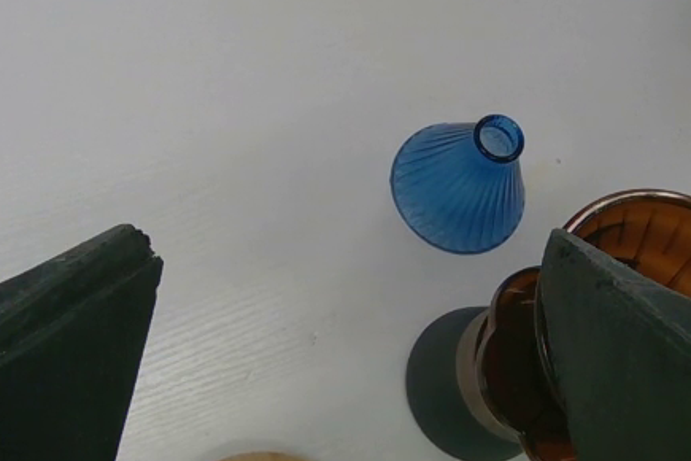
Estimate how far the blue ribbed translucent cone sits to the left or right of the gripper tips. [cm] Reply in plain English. Something like 5.9 cm to the right.
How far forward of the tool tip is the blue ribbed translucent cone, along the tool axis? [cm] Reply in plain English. Roughly 17.7 cm ahead of the tips.
